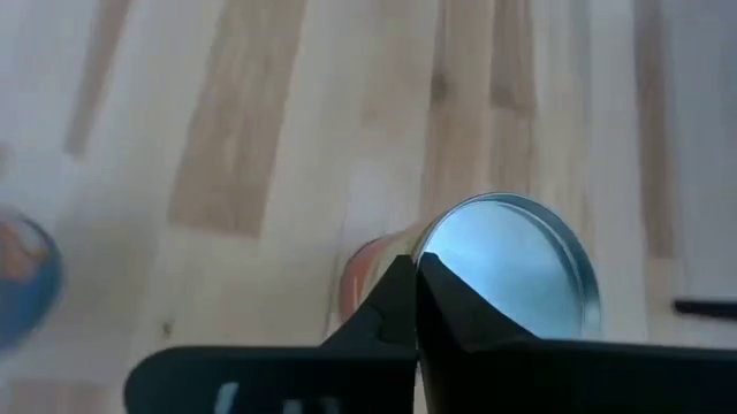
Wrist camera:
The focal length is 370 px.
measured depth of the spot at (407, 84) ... 242 millimeters
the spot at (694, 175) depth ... 298 millimeters
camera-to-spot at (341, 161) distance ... 220 millimeters
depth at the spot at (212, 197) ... 197 millimeters
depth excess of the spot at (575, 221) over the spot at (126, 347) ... 83 millimeters
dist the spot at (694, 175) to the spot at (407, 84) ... 250 millimeters
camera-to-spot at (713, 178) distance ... 303 millimeters
